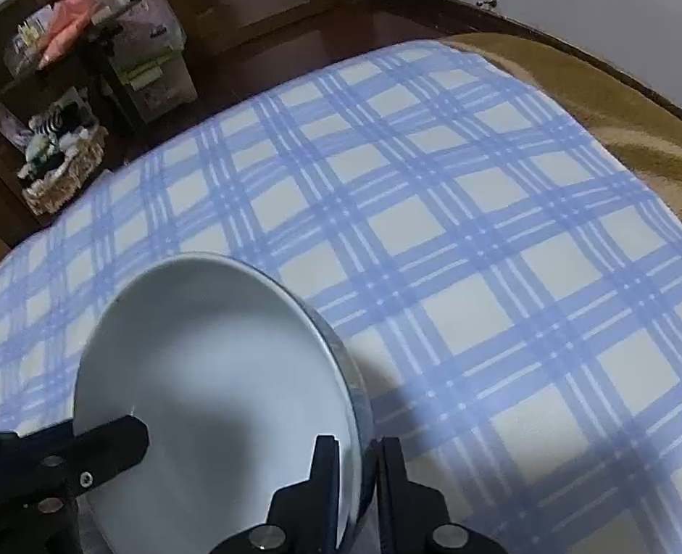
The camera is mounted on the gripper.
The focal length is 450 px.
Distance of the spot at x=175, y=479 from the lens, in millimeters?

approximately 151 mm

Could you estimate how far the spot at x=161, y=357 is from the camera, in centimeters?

approximately 15.5 cm

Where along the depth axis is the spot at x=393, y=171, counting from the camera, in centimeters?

approximately 24.3 cm

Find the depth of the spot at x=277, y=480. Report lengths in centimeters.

approximately 14.6 cm

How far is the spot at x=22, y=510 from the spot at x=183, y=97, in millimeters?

approximately 1560 mm

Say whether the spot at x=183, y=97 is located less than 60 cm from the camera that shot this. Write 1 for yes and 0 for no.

0

